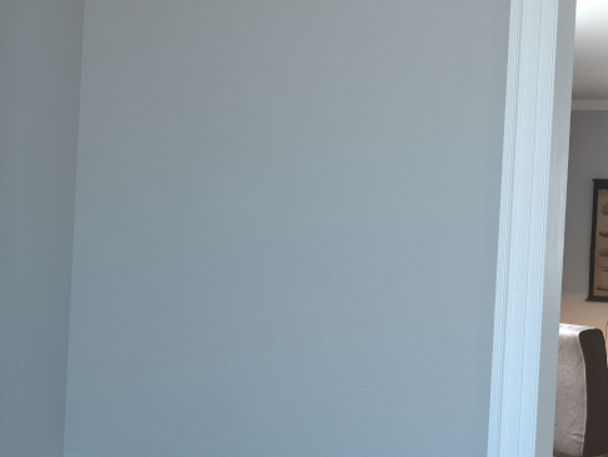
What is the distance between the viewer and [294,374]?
3.48 m

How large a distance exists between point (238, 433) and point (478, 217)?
41.4 inches

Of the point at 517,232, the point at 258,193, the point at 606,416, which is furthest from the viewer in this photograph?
the point at 606,416

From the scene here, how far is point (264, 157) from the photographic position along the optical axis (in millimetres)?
3571

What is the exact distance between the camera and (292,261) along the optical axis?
3.51m

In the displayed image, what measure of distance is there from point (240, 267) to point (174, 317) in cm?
30

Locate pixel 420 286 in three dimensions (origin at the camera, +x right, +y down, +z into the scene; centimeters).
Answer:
(35, 17, 331)

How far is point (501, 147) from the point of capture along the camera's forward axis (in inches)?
127

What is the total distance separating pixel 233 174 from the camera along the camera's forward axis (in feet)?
11.9

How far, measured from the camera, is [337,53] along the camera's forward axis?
3477mm

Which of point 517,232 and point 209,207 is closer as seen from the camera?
point 517,232

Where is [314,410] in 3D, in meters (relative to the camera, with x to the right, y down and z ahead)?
(0.03, 0.57, 3.45)

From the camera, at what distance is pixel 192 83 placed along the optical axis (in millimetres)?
3706

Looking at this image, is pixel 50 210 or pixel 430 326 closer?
pixel 430 326

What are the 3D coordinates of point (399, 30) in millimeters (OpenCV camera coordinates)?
(292, -598, 3388)

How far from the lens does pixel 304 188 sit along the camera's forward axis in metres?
3.50

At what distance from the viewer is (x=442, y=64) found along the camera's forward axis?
3324mm

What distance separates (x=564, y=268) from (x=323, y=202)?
23.9 ft

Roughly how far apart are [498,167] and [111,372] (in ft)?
4.92

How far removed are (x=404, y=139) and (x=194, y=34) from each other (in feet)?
2.74

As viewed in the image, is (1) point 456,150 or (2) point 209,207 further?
(2) point 209,207

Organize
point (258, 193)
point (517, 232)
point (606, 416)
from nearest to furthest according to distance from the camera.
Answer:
point (517, 232), point (258, 193), point (606, 416)

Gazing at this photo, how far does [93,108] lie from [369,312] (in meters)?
1.24
